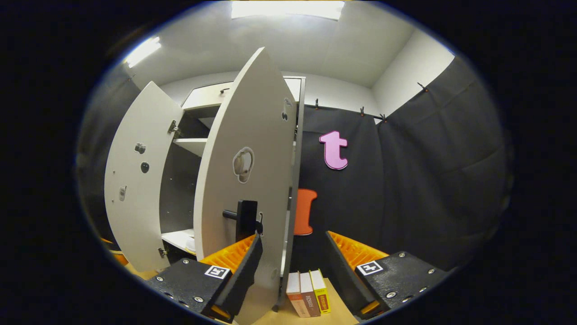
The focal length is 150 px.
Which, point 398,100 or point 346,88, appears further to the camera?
point 346,88

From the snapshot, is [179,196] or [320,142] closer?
[179,196]

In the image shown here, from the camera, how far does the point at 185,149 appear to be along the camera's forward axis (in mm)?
542

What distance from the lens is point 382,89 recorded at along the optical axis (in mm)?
1439

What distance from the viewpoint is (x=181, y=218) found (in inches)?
20.59

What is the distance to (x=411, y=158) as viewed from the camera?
1.995ft

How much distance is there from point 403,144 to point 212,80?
250.5 centimetres

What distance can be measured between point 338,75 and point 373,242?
2360mm

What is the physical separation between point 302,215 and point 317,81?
1.982m

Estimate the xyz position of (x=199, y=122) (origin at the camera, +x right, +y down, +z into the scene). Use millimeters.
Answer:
(-458, -253, 598)

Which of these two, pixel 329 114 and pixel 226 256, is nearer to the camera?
pixel 226 256

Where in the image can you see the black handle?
(245, 220)

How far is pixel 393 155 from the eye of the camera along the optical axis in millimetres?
776

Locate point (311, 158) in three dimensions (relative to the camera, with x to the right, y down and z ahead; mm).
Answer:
(139, -55, 892)

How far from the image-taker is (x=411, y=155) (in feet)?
2.000

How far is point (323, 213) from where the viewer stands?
2.558 ft

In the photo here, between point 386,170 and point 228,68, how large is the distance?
8.349ft

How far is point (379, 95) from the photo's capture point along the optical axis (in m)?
1.539
